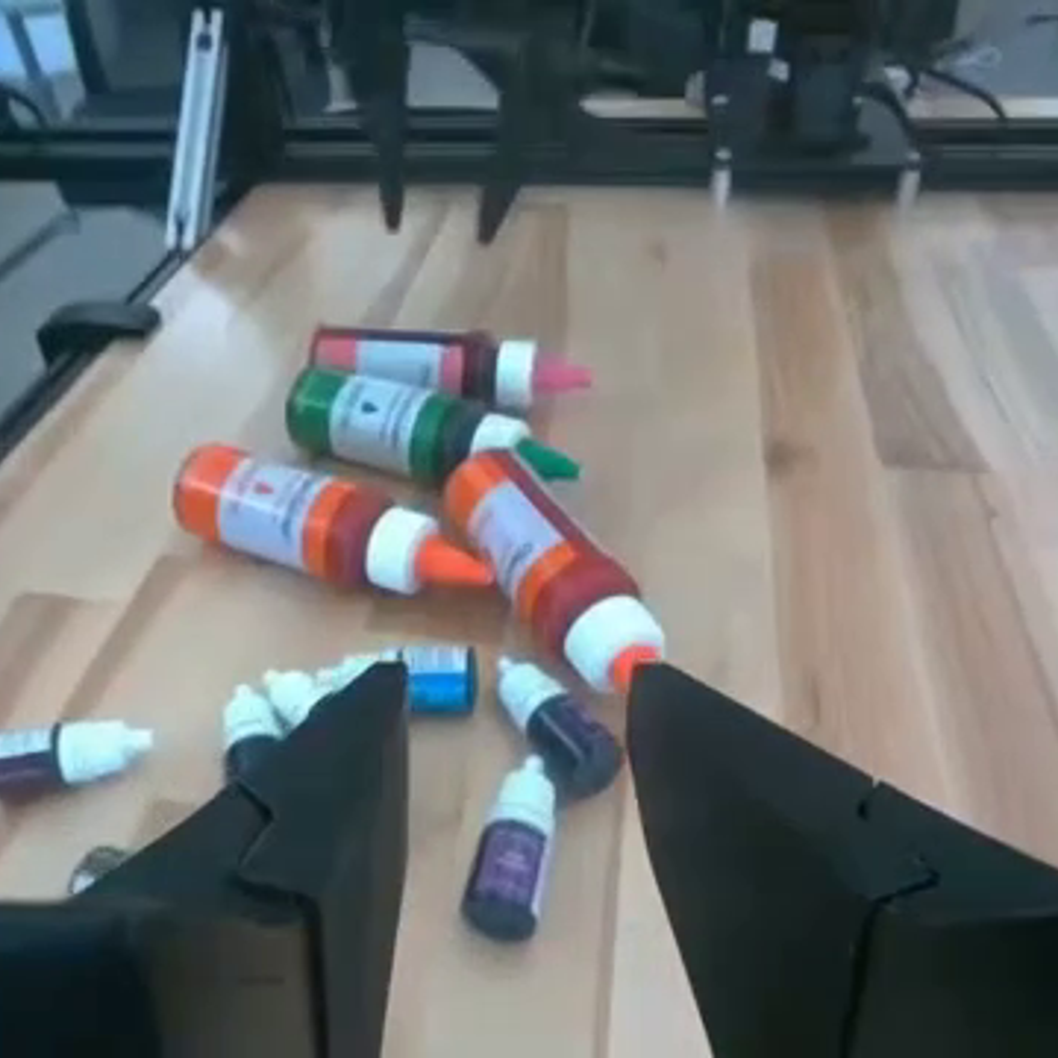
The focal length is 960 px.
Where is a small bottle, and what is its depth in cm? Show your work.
Position in the image: (265, 509)
Edges: (319, 574), (346, 484)
Size in the image = √((346 - 319)² + (574 - 484)²) = 94 px
Real size ≈ 3.2 cm
Depth = focal length · real size / size in the image = 960 · 3.2 / 94 = 32.7 cm
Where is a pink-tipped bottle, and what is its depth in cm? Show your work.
Position in the image: (489, 368)
Edges: (316, 334), (584, 387)
Size in the image = √((584 - 316)² + (387 - 334)²) = 273 px
Real size ≈ 12.0 cm
Depth = focal length · real size / size in the image = 960 · 12.0 / 273 = 42.2 cm
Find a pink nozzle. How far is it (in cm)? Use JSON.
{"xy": [559, 377], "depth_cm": 42.5}
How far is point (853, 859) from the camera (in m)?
0.062
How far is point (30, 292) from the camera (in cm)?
257.5
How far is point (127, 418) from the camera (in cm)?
43.1
